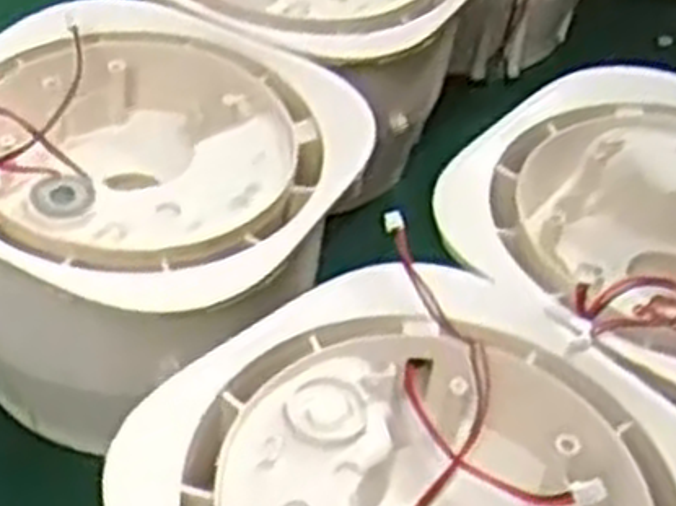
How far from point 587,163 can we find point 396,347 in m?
0.120

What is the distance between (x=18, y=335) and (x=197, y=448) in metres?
0.106

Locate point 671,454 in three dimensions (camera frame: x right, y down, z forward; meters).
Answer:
(0.084, 0.051, 0.328)

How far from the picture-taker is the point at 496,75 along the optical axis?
2.044ft

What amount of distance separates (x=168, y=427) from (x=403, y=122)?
0.225 meters

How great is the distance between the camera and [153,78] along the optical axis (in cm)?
44.8

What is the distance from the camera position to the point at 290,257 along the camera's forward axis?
38.8 cm

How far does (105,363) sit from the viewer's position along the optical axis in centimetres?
38.8

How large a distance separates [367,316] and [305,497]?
6.6cm

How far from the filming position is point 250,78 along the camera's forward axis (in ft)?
1.435

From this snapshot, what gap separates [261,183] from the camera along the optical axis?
15.56 inches

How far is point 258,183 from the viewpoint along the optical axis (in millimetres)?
395

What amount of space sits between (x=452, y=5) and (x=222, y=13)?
88mm

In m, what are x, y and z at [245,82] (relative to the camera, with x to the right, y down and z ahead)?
(-0.033, -0.060, 0.436)

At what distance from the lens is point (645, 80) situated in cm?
45.1

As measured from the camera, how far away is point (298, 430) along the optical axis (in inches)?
12.75

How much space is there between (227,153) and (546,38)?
27.7 centimetres

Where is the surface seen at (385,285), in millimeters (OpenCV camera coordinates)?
(13, 9, 366)
